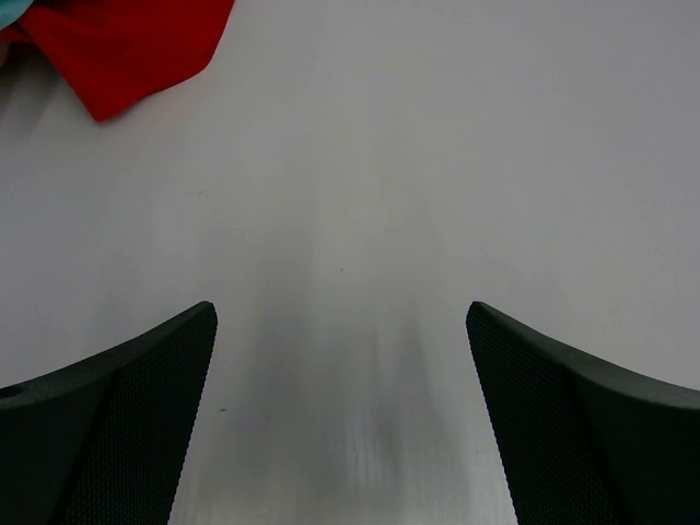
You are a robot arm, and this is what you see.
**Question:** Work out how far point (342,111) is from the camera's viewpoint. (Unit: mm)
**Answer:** 255 millimeters

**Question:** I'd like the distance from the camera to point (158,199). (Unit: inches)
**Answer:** 9 inches

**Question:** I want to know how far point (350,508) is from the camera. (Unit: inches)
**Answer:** 7 inches

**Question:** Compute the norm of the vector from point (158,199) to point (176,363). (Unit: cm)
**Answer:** 13 centimeters

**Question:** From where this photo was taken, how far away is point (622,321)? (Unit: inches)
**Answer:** 8 inches

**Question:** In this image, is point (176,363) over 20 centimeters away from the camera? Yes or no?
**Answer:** no

